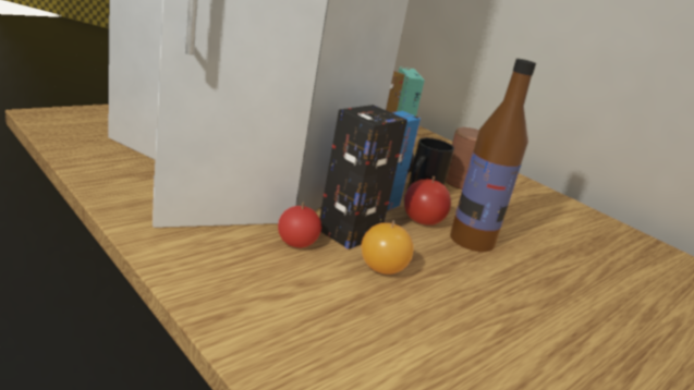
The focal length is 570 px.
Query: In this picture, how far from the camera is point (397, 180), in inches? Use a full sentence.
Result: From the look of it, point (397, 180) is 37.7 inches from the camera.
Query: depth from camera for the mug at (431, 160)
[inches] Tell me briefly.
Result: The depth of the mug at (431, 160) is 39.8 inches.
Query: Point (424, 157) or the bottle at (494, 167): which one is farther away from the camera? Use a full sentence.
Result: Of point (424, 157) and the bottle at (494, 167), the more distant from the viewpoint is point (424, 157).
